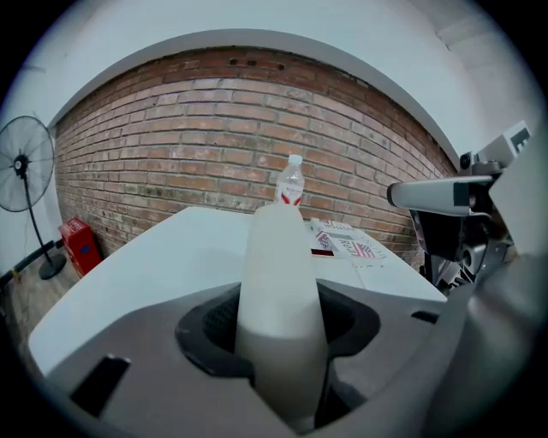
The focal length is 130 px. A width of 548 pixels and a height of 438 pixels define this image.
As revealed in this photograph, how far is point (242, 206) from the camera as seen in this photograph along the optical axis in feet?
1.682

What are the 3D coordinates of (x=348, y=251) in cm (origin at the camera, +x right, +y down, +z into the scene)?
(17.7, 8.2, 28.6)

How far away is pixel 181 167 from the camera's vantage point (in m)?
0.435

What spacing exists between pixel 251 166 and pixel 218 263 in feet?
1.205

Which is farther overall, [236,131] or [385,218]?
[385,218]

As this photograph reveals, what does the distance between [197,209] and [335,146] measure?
2.009 feet

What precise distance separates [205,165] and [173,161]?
0.489 feet

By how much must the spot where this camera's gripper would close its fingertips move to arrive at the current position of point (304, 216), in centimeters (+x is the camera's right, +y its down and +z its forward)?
(11.6, -6.3, 43.8)

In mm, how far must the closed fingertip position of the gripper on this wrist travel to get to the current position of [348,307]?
60

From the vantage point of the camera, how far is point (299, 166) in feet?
0.999

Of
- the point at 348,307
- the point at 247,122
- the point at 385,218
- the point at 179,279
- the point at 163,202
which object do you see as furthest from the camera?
the point at 385,218

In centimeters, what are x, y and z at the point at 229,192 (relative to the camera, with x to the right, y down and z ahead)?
(-17.9, -10.4, 48.8)

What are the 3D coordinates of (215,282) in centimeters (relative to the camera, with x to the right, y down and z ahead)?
(-10.0, 10.8, 19.1)

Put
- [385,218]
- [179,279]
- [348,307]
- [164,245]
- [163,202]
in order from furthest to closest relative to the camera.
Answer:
[385,218]
[163,202]
[164,245]
[179,279]
[348,307]

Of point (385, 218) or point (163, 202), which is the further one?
point (385, 218)

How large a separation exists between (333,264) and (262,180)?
0.400 metres

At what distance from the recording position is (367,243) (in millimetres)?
354

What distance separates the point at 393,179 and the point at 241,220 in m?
0.771

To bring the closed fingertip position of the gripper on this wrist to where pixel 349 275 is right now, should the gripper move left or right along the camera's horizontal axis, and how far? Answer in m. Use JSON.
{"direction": "right", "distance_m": 0.098}

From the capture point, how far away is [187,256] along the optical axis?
0.755 ft

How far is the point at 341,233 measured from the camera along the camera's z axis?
39.5 centimetres

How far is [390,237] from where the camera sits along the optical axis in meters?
0.646

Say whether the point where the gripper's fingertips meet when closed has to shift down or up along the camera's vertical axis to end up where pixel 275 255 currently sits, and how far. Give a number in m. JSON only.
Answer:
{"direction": "up", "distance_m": 0.026}

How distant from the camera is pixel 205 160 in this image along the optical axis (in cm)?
43.8

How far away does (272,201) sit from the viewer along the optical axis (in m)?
0.517

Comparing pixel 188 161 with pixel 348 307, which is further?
pixel 188 161

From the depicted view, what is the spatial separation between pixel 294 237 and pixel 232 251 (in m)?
0.220
